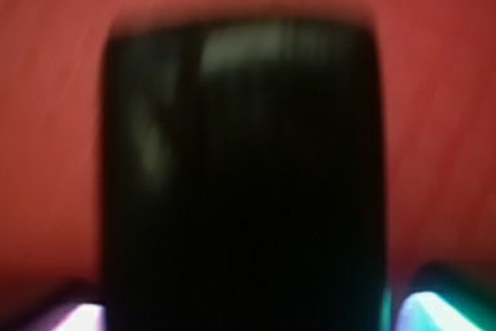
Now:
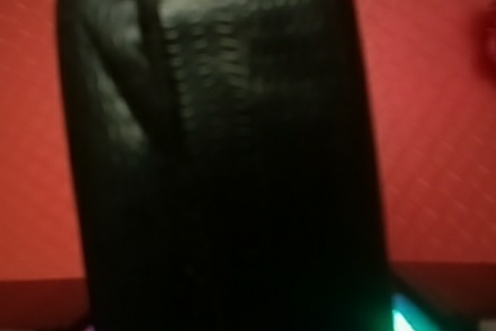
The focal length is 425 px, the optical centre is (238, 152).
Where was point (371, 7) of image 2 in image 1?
out of view
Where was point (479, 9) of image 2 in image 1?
out of view
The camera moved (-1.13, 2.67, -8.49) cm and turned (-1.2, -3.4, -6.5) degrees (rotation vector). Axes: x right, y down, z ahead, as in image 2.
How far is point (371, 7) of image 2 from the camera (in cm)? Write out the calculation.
In image 1: out of view, so can't triangulate
Depth: about 16.2 cm
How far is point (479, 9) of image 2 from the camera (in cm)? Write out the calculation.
In image 1: out of view, so can't triangulate
Depth: about 15.9 cm
